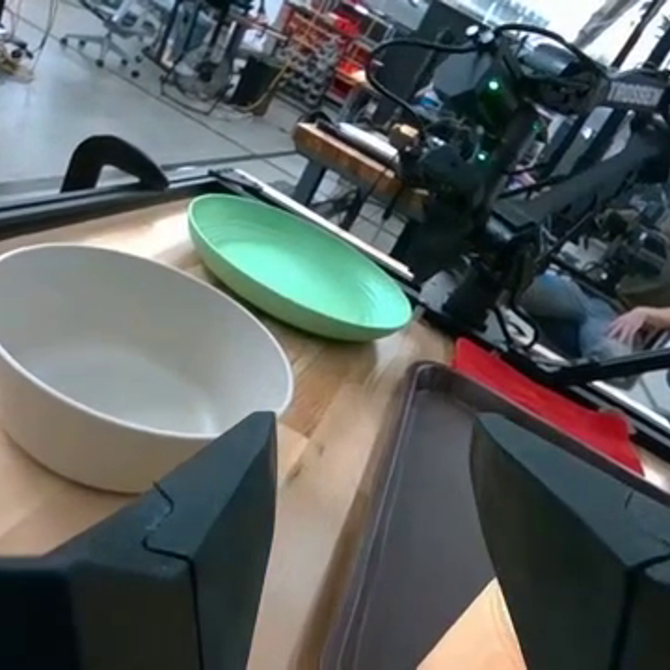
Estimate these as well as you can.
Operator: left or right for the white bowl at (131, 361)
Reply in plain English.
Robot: Going by the photo, left.
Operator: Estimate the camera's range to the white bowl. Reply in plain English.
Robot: Roughly 39.2 centimetres.
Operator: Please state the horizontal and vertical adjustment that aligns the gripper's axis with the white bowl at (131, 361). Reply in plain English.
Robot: Move 13.9 centimetres to the left and 9.1 centimetres down.
